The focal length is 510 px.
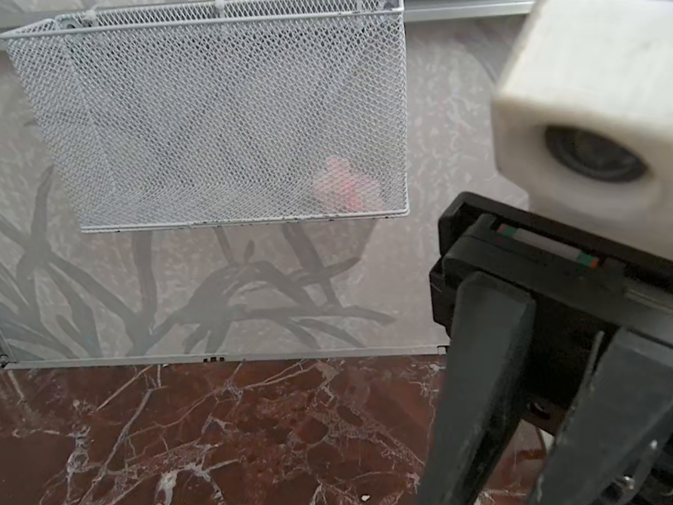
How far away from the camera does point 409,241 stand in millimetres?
658

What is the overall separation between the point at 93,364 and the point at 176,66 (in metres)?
0.375

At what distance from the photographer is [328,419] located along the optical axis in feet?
1.811

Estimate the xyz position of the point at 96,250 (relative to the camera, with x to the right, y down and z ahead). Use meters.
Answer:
(-0.312, 0.001, 0.701)

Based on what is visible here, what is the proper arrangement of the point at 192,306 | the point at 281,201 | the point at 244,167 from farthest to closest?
the point at 192,306 > the point at 244,167 > the point at 281,201

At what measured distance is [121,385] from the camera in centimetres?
64.2

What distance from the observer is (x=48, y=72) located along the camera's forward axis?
1.671ft

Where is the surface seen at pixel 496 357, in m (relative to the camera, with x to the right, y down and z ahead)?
(0.043, 0.026, 0.129)

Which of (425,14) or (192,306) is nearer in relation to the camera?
(425,14)

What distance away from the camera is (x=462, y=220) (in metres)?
0.164

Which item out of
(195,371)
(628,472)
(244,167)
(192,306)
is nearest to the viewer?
(628,472)

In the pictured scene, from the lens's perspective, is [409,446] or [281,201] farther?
[281,201]

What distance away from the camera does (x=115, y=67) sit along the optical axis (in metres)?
0.556

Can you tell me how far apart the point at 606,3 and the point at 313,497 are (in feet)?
1.556

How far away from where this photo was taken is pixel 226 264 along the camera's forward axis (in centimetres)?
69.3

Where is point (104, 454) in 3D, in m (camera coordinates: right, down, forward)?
(-0.243, 0.202, 0.547)

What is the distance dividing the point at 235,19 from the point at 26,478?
0.477 meters

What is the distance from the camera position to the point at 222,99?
22.34 inches

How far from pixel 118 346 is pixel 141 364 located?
11.0 centimetres

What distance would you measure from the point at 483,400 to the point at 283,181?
48.1 cm

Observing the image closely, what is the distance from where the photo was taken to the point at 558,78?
0.240 ft

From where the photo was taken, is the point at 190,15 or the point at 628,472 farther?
the point at 190,15

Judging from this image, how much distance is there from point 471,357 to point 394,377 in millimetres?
485
